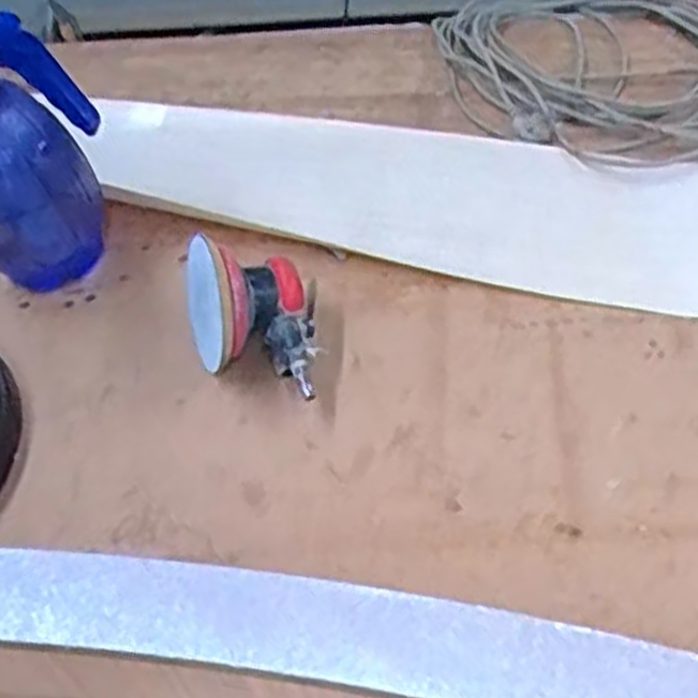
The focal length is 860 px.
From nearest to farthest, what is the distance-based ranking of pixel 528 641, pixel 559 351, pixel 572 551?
pixel 528 641, pixel 572 551, pixel 559 351

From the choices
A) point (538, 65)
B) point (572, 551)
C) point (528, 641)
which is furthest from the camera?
point (538, 65)

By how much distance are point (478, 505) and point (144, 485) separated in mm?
271

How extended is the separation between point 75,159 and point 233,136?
9.27 inches

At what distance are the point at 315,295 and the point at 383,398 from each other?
127mm

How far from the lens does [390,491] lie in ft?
2.224

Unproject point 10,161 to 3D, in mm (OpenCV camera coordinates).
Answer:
(-294, -164, 767)

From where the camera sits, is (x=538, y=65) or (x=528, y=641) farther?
(x=538, y=65)

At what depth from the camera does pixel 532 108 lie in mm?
931

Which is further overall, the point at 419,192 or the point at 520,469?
the point at 419,192

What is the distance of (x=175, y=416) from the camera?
2.448ft

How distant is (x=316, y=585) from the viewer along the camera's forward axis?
1.749 ft

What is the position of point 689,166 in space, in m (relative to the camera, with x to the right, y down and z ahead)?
(0.353, -0.189, 0.862)

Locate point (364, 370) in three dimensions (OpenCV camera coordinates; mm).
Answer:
(14, 19, 761)

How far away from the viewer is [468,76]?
1.004m

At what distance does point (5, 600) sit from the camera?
0.548 metres

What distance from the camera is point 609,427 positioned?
2.253ft

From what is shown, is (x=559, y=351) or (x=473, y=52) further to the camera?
(x=473, y=52)

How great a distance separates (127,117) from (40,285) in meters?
0.229

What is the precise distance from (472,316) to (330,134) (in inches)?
12.39

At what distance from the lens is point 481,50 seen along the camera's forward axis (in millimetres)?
1017

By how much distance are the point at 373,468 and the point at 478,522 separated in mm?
98

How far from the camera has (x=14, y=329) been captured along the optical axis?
2.804 ft
